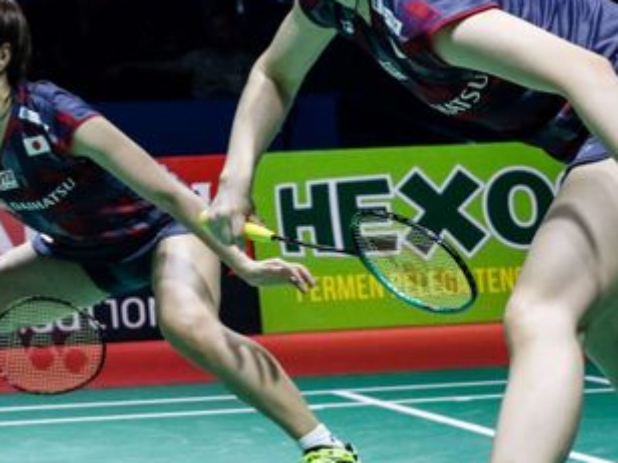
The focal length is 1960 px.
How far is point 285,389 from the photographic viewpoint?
19.1ft

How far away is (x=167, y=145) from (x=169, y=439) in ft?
15.3

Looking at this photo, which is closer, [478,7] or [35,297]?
[478,7]

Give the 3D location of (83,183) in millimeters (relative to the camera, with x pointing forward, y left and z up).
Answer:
(5784, 669, 143)

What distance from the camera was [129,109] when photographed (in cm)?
1143

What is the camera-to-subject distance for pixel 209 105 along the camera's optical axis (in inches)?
457

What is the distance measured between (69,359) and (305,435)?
28.8 inches

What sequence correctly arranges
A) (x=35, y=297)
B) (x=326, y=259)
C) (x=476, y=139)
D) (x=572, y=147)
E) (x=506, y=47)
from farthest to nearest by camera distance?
(x=476, y=139), (x=326, y=259), (x=35, y=297), (x=572, y=147), (x=506, y=47)

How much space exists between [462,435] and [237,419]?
1021 millimetres

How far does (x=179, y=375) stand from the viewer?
355 inches

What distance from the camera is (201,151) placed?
11.6 meters

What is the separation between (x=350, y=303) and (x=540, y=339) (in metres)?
6.68

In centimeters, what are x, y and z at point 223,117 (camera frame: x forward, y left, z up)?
(1162, 51, 68)

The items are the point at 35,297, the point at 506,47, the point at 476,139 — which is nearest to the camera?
the point at 506,47

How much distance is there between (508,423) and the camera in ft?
12.3

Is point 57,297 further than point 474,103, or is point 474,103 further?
point 57,297

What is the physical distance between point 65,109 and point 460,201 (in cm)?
510

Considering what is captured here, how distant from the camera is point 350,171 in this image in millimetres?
10400

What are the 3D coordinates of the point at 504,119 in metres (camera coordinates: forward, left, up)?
(4.24, -0.42, 0.24)

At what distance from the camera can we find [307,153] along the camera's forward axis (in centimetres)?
1033

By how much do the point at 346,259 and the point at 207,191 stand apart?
0.85 metres

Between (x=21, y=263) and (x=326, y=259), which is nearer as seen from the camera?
(x=21, y=263)

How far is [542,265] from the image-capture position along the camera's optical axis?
3883 millimetres
